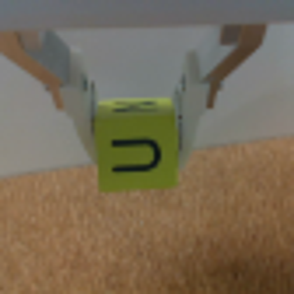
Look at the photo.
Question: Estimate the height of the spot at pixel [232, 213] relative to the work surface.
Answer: 0.0 inches

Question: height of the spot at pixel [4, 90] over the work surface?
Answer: 3.7 inches

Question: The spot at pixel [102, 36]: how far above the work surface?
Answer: 5.1 inches

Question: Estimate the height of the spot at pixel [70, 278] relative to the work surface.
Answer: 0.0 inches

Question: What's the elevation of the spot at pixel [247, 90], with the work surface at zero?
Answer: 2.5 inches

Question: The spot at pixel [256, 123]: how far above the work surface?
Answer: 0.9 inches

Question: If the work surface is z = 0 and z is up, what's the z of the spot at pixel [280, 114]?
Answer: 1.2 inches

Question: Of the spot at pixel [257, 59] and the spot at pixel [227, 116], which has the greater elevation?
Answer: the spot at pixel [257, 59]

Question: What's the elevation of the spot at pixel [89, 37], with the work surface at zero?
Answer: 5.1 inches

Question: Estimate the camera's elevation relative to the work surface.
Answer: 10.3 inches

